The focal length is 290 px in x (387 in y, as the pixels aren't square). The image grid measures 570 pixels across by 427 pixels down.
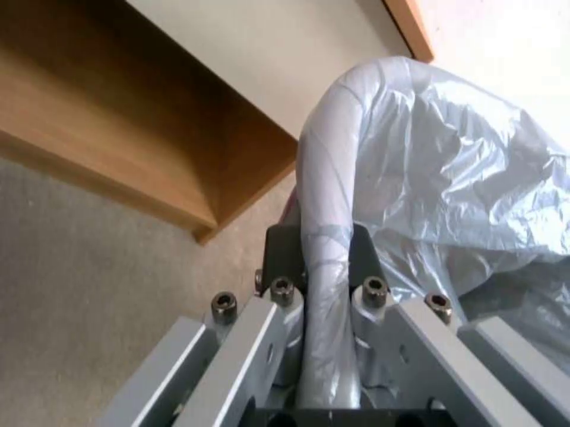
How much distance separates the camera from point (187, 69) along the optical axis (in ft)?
1.876

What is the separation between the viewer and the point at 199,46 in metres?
0.269

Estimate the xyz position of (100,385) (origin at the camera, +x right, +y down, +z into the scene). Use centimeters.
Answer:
(-24.7, 17.1, 38.2)

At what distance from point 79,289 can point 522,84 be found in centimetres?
113.6

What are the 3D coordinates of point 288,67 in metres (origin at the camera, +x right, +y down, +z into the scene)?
(0.003, -0.110, 0.288)

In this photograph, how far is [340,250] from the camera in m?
0.106

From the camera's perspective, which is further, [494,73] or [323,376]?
[494,73]

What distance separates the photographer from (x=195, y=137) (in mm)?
537

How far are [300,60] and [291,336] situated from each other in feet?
0.777

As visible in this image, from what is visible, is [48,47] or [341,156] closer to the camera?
[341,156]

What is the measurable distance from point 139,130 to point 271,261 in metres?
0.426

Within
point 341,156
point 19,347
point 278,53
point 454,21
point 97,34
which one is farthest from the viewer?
point 454,21

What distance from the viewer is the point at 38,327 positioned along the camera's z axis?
13.92 inches

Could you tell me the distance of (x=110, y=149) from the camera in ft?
1.353

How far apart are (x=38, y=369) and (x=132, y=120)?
278 millimetres

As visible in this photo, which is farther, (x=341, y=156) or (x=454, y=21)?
(x=454, y=21)

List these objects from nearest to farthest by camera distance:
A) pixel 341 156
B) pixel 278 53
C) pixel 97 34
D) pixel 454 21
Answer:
pixel 341 156 < pixel 278 53 < pixel 97 34 < pixel 454 21

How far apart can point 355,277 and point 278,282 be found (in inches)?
1.12

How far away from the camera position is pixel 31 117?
351 mm

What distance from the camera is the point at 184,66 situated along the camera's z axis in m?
0.568

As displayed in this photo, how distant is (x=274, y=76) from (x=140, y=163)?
26.0cm

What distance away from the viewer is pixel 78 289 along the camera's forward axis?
1.295ft

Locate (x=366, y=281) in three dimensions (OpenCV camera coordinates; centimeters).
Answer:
(2.7, 1.7, 9.6)
